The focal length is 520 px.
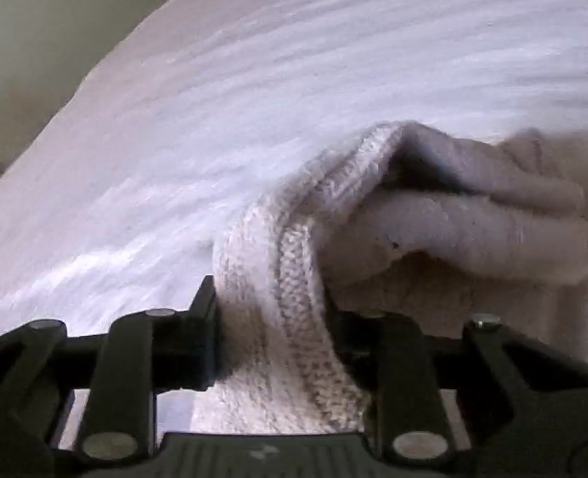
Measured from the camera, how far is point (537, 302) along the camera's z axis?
0.25 meters

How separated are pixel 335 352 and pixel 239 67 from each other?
61.7 centimetres

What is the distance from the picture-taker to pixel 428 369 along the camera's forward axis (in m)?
0.08

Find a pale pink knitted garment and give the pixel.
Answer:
[451, 218]

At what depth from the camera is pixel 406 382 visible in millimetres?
76

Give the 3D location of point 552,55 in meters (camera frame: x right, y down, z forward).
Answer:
(0.221, -0.148, 0.385)

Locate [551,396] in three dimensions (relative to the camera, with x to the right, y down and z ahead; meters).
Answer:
(0.037, 0.023, 0.066)

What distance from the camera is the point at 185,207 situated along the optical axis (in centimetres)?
49.3

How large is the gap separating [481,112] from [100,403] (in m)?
0.38

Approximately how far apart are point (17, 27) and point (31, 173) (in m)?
1.38

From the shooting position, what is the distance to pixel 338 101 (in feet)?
1.62

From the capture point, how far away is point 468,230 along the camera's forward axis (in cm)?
16.1

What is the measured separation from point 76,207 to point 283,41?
343 millimetres

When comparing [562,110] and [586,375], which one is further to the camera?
[562,110]

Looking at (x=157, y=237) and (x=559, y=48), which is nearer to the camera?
(x=559, y=48)

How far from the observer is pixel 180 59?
0.80 meters

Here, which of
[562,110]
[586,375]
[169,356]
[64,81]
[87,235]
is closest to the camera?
[586,375]

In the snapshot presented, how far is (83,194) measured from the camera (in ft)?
2.05

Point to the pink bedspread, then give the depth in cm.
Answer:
(478, 5), 49.2 cm
